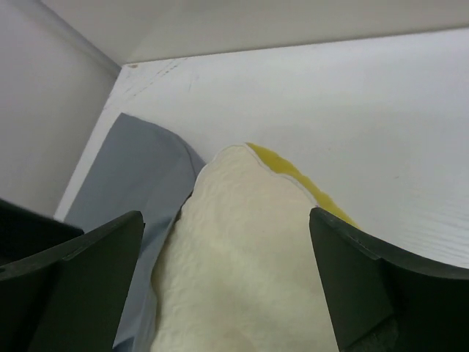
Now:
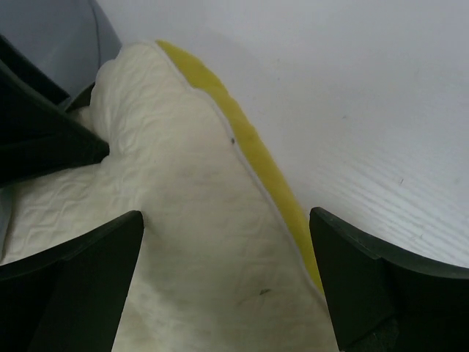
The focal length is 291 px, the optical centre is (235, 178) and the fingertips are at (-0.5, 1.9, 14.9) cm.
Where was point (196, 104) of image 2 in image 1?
[283, 184]
